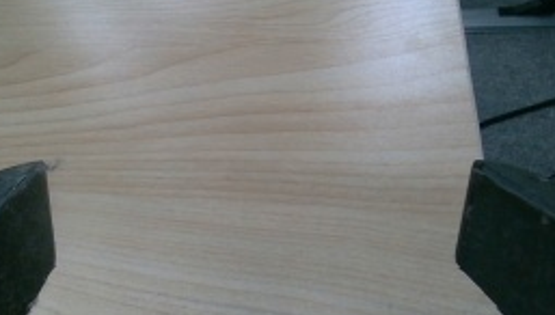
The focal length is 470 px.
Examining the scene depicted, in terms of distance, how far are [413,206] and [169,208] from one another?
3.01 inches

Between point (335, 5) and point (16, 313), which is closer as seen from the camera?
point (16, 313)

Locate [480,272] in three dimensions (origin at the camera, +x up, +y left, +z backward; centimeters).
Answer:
(-2.2, -3.8, -9.5)

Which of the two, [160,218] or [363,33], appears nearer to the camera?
[160,218]

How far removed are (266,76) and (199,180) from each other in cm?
5.7

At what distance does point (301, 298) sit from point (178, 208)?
51mm

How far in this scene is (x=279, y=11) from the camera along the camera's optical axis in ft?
0.73

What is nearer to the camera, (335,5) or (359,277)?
(359,277)

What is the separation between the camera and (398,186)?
0.15m

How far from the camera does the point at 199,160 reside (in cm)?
16.6

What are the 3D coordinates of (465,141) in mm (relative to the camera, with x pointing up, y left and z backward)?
(5, -60, -161)

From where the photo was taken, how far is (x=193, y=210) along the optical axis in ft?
0.50

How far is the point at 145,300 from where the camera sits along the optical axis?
132 mm

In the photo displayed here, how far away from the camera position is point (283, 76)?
192mm

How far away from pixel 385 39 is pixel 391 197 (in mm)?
80

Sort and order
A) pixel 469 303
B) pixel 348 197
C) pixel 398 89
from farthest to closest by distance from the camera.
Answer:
pixel 398 89, pixel 348 197, pixel 469 303

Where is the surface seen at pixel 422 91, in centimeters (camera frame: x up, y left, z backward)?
(2.4, -5.2, -17.8)

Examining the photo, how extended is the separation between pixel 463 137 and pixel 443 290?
0.184 ft

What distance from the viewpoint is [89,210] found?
15.6cm

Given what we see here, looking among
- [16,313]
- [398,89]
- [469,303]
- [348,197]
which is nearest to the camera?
[16,313]

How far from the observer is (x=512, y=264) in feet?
0.29

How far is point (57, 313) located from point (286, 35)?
0.14 m

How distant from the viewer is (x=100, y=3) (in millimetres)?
253
